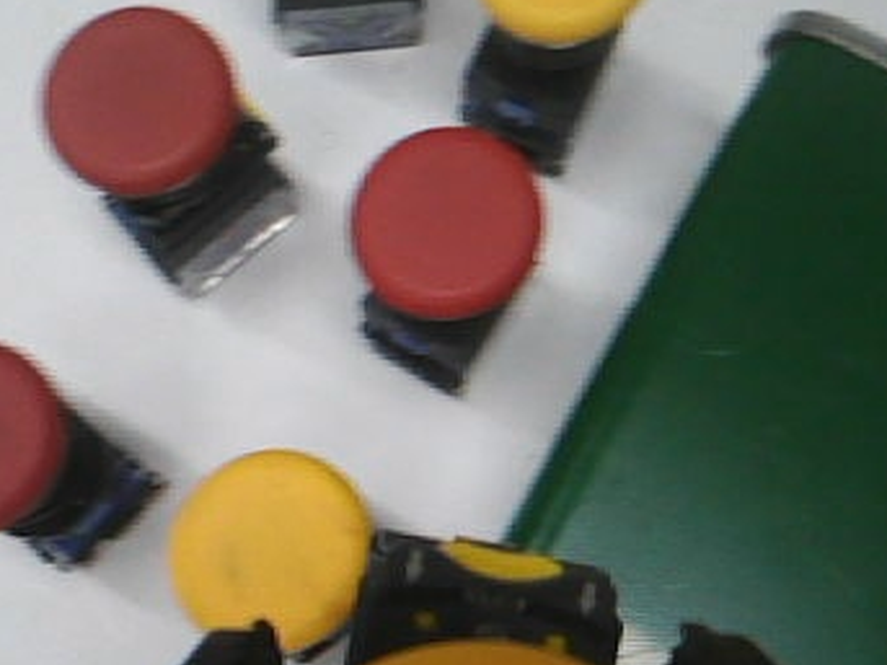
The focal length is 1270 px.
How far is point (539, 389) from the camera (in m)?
0.314
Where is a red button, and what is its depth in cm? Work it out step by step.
Location: (451, 213)
Endpoints: (447, 128), (447, 319)
Span in the image = 319 - 128 = 191 px
Real span ≈ 3.8 cm
Depth = focal length · real span / span in the image = 1270 · 3.8 / 191 = 25.3 cm
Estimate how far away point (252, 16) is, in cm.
33.1
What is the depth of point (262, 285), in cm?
32.0
